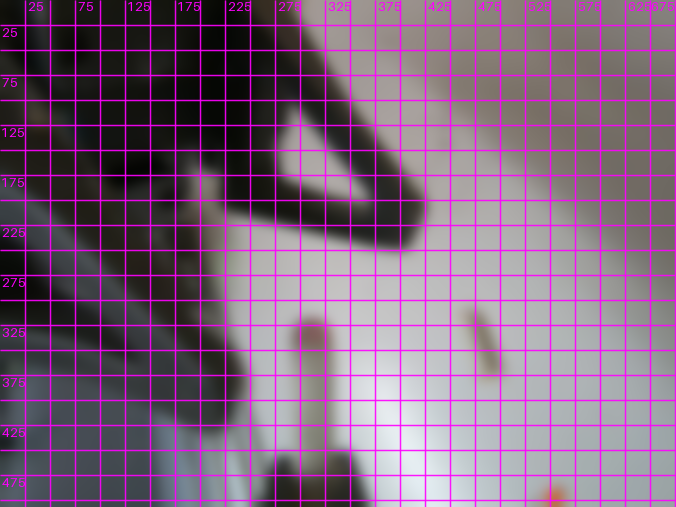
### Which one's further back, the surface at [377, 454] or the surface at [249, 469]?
surface at [249, 469]

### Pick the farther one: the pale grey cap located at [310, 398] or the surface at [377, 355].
surface at [377, 355]

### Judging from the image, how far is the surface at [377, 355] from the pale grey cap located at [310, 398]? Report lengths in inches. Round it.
8

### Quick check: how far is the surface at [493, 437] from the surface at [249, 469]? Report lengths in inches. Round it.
8

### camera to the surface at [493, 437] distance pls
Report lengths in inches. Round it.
9

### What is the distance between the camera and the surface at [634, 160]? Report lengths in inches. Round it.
9

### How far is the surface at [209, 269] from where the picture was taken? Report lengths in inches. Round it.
18

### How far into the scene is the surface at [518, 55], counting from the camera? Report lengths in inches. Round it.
12

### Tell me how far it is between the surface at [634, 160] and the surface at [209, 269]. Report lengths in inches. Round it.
15

